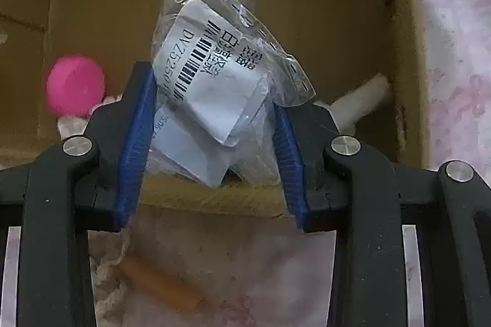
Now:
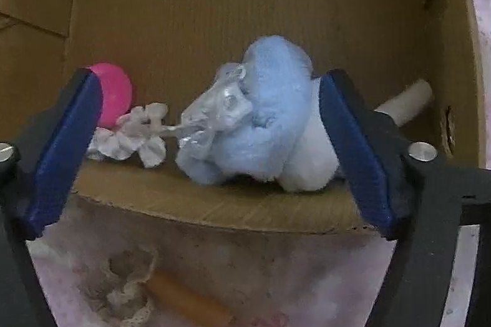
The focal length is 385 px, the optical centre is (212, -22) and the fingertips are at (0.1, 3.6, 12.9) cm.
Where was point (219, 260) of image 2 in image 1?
[187, 244]
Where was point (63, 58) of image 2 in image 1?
[42, 51]
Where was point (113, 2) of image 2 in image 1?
out of view
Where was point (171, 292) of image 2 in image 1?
[142, 274]
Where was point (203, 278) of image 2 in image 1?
[173, 260]
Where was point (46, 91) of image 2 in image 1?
[25, 85]
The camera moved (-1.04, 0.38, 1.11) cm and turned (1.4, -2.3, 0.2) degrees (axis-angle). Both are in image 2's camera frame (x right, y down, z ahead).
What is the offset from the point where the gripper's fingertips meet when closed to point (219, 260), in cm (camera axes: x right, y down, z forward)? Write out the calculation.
Same point in image 1: (187, 244)
Lens distortion: too large to triangulate
Estimated depth ~ 16.8 cm
Right of the camera ~ 0.4 cm
Down from the camera ~ 15.4 cm
From the fingertips = (right, down, depth) - fingertips = (0.4, 15.4, 16.8) - (0.1, 3.6, 12.9) = (0.3, 11.8, 3.9) cm
Would closing now pinch that exact spot? no
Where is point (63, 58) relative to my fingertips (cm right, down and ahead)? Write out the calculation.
Same point in image 1: (42, 51)
Lens distortion: too large to triangulate
Estimated depth ~ 30.0 cm
Right of the camera ~ -12.4 cm
Down from the camera ~ 6.8 cm
From the fingertips = (right, down, depth) - fingertips = (-12.4, 6.8, 30.0) - (0.1, 3.6, 12.9) = (-12.5, 3.2, 17.1) cm
Would closing now pinch that exact spot? no
